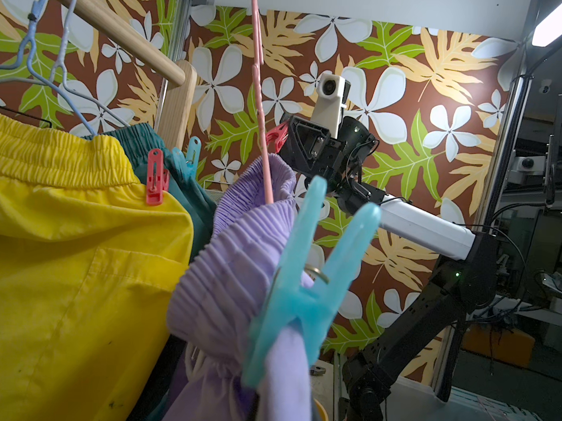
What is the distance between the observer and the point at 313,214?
9.6cm

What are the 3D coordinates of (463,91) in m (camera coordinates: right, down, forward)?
(0.505, -0.309, 0.748)

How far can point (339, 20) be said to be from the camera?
0.81m

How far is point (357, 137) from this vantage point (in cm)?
46.1

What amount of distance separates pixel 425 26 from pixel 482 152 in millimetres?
372

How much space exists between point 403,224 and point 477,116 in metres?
0.50

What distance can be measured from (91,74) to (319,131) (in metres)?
0.63

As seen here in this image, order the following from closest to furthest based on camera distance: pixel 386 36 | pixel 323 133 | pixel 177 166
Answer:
pixel 177 166, pixel 323 133, pixel 386 36

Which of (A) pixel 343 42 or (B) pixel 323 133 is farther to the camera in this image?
(A) pixel 343 42

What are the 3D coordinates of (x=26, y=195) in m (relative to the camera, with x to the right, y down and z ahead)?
(-0.210, -0.011, 0.225)

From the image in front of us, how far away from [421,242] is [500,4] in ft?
2.45

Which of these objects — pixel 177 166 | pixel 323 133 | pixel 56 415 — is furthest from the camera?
pixel 323 133

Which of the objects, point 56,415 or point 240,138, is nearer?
point 56,415

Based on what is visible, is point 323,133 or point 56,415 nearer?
point 56,415

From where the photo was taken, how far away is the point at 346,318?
0.82 m

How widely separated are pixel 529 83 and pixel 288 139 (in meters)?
0.74

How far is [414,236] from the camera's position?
473 millimetres

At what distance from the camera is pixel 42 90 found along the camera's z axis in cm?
57.5

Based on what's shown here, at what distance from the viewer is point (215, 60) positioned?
0.90 meters

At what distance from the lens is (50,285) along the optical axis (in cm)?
22.7

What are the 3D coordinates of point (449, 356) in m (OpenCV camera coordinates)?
(0.462, 0.377, 0.725)

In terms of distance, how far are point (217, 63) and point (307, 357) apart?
983mm

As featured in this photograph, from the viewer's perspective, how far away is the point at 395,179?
0.78 m
